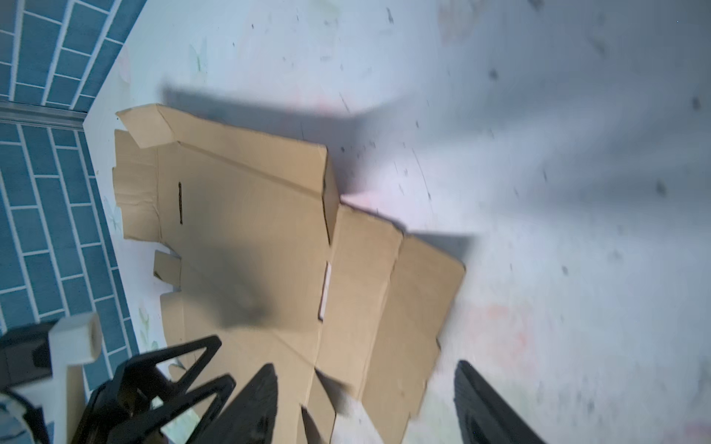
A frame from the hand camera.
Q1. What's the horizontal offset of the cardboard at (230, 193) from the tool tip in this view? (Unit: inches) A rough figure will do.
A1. left 6

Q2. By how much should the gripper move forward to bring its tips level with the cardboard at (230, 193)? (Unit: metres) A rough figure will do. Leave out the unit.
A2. 0.22

